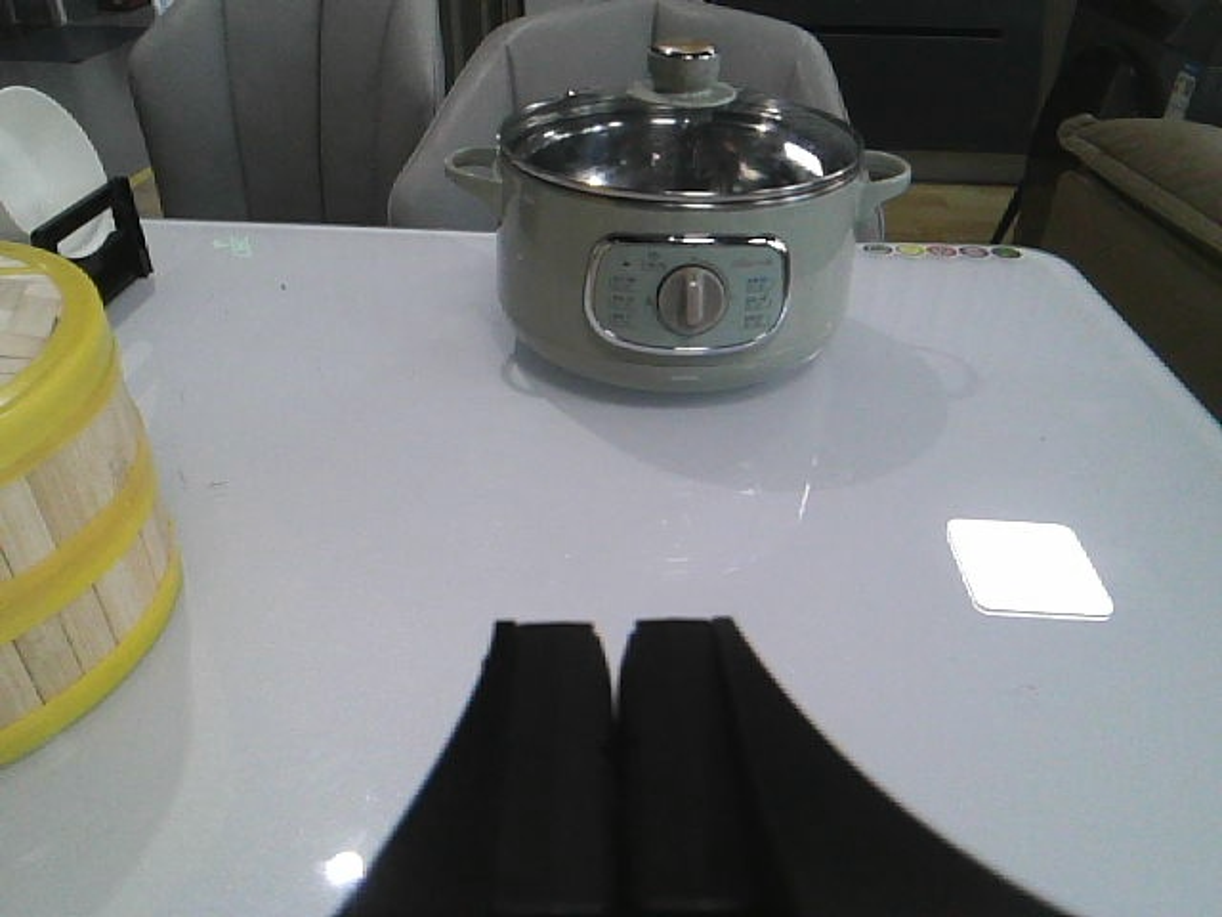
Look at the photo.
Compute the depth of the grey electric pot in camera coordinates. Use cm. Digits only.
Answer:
53.0
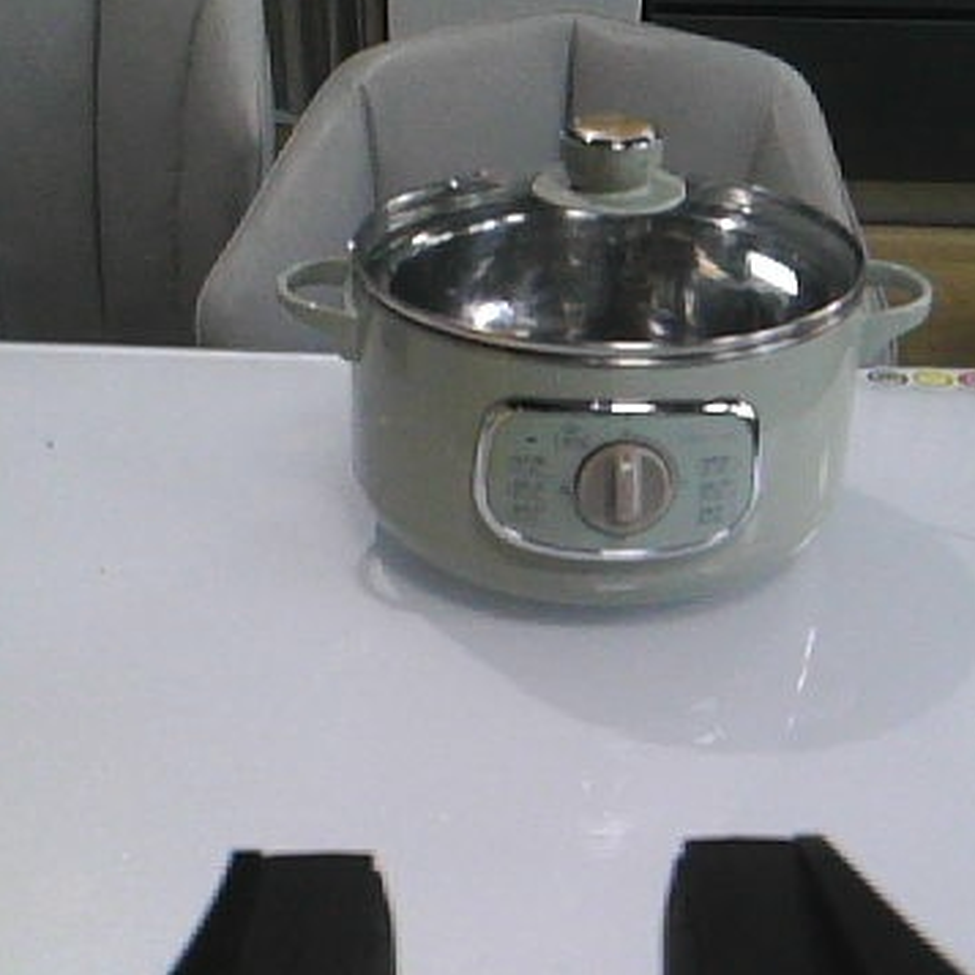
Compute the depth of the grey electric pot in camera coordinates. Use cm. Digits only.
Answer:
53.8
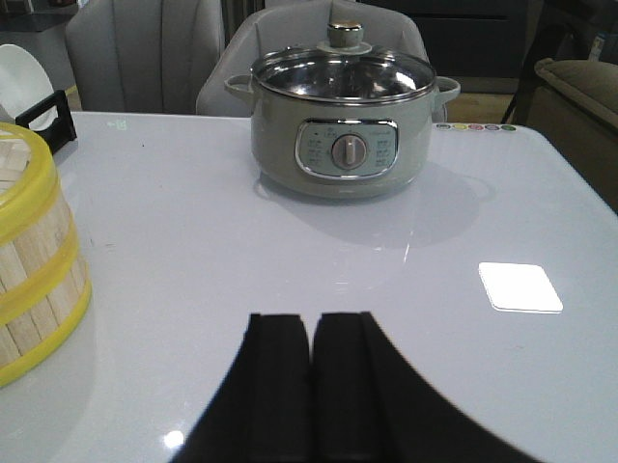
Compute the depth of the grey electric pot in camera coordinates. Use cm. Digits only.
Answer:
53.1
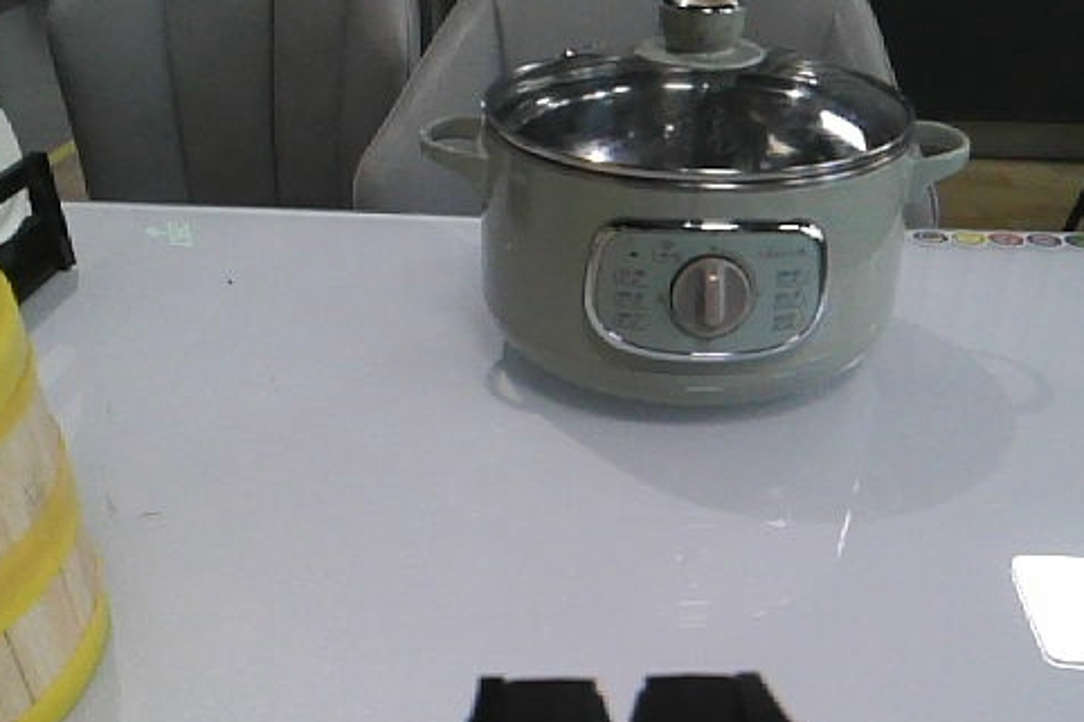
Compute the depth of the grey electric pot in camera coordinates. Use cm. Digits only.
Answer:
52.9
